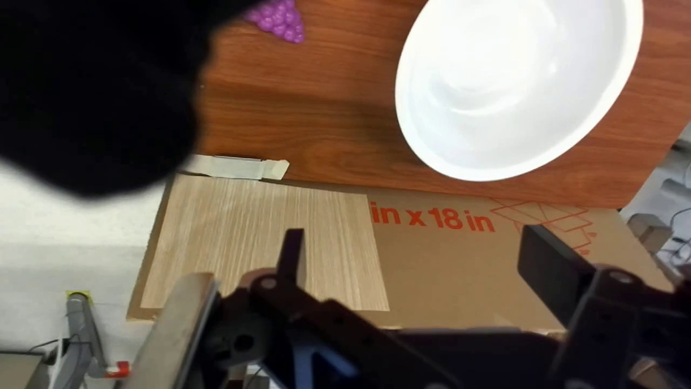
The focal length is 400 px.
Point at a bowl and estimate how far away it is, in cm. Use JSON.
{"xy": [516, 65], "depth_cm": 38.6}
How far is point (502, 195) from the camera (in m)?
0.493
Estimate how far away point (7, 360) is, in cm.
152.0
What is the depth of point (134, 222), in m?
1.273
